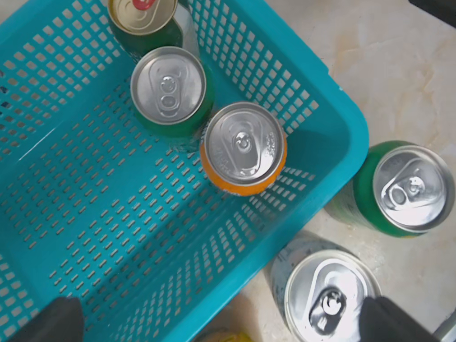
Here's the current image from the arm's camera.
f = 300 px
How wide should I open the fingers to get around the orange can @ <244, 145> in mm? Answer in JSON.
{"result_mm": 57}
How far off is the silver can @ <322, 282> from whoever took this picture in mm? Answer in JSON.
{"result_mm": 167}
